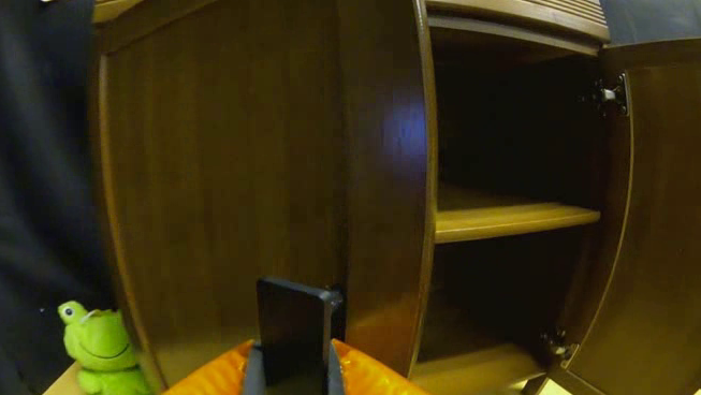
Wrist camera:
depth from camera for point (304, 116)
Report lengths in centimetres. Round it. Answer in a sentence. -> The estimated depth of point (304, 116) from the camera is 14 cm.
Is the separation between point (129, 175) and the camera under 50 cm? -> yes
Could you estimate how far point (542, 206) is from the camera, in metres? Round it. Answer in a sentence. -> Seen from the camera, point (542, 206) lies at a depth of 0.38 m.
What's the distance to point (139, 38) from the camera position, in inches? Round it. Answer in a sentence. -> The depth of point (139, 38) is 7 in.
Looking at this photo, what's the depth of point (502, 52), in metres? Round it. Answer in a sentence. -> Looking through the camera, point (502, 52) is about 0.36 m away.
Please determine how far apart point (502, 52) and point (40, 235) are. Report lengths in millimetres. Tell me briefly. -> Straight-line distance, point (502, 52) to point (40, 235): 1032 mm.
